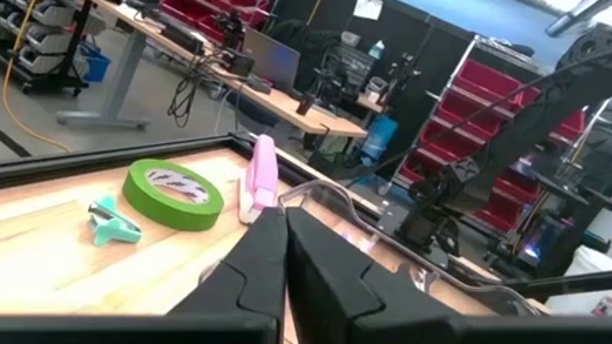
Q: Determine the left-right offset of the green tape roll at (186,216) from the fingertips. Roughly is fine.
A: Should be 3 in to the left.
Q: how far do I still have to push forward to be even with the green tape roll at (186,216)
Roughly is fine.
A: 13 in or so.
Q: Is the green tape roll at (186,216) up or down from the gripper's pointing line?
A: It's down in the gripper's frame.
